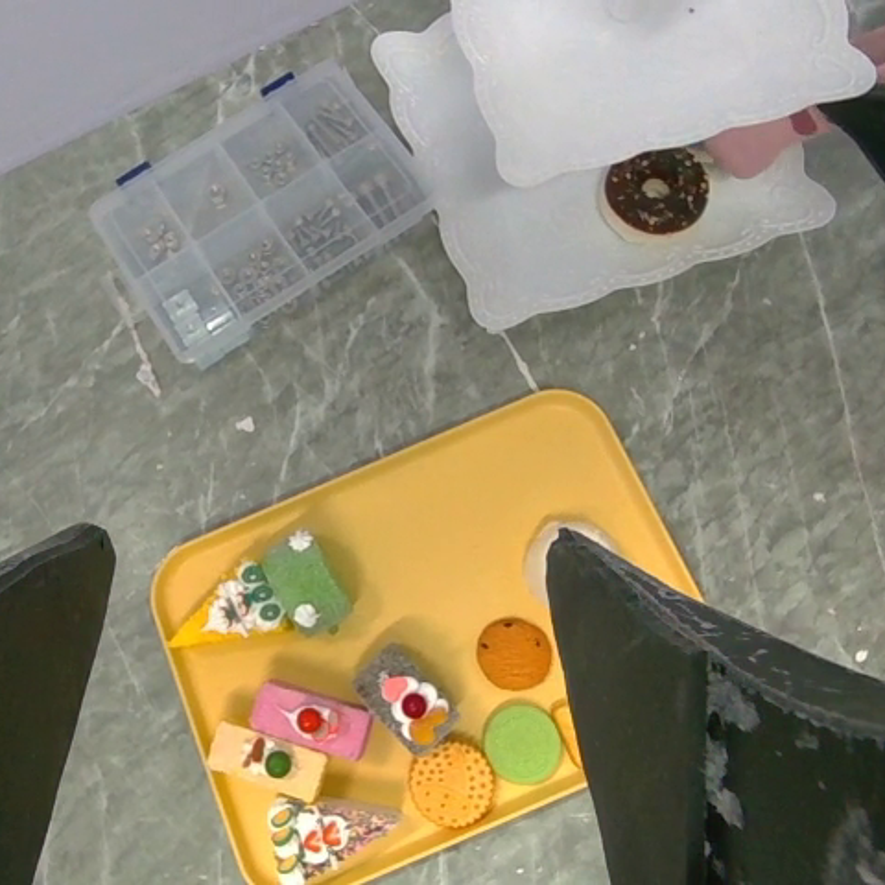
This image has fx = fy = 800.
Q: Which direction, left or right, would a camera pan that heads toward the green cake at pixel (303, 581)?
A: left
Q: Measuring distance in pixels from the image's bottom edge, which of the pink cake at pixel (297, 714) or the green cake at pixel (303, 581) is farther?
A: the green cake
